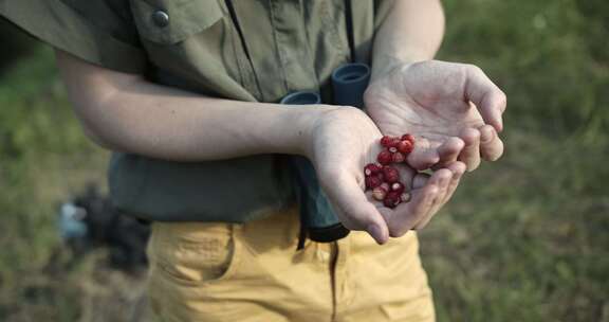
From the look of it, the handful of red berry is 92 cm from the camera.
Seen from the camera, point (227,202) lies at a depth of 99 cm.
The distance between the camera and point (362,23) comes out to 102 cm.
Measured point to point, the handful of red berry @ (389,173) and point (362,23) are 18 cm apart.
